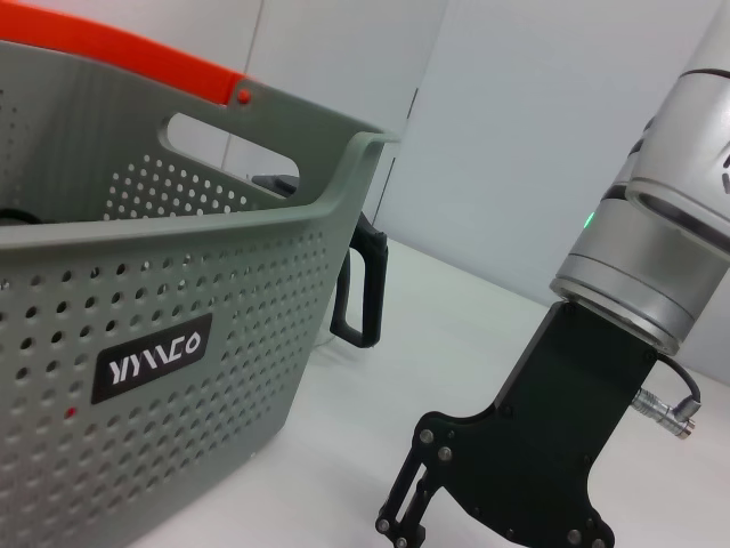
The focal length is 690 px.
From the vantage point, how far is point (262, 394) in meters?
0.36

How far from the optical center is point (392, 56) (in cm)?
90.1

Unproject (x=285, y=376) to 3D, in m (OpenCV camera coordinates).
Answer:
(-0.040, 0.054, 0.381)

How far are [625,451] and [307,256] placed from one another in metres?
0.37

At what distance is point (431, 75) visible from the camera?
979mm

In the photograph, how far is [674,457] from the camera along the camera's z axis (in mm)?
596

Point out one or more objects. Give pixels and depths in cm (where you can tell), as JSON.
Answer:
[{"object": "black handle", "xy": [363, 287]}, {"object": "grey-green storage bin", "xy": [172, 344], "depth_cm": 26.4}]

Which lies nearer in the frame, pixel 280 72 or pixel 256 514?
pixel 256 514

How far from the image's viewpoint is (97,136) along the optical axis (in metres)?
0.48

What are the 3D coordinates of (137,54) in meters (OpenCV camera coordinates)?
(-0.147, -0.150, 0.467)

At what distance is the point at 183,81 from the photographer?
460mm

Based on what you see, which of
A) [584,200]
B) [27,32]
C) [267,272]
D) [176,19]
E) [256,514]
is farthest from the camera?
[584,200]

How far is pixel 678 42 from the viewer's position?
0.83 m

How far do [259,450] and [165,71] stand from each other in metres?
0.25

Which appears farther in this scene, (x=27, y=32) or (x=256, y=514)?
(x=27, y=32)

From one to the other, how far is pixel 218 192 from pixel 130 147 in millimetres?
73

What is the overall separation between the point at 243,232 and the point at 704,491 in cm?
46.2

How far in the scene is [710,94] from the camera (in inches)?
10.15
